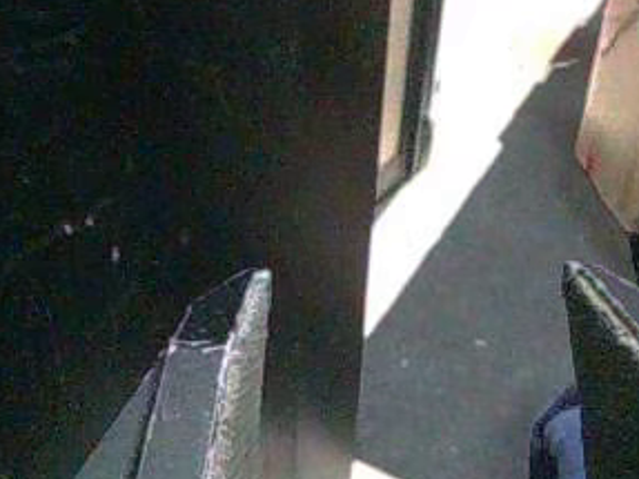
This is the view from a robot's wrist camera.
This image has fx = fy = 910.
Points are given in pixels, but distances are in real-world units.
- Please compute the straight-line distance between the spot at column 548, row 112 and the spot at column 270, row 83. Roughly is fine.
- approx. 100 centimetres
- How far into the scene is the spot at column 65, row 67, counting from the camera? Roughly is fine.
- approx. 23 centimetres
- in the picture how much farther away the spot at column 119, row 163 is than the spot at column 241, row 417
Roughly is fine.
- approx. 18 centimetres
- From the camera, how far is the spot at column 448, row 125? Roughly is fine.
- approx. 123 centimetres
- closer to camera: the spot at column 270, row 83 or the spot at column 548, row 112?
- the spot at column 270, row 83
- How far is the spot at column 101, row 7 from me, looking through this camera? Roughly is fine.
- approx. 23 centimetres
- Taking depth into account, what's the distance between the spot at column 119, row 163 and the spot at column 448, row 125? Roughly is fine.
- approx. 100 centimetres
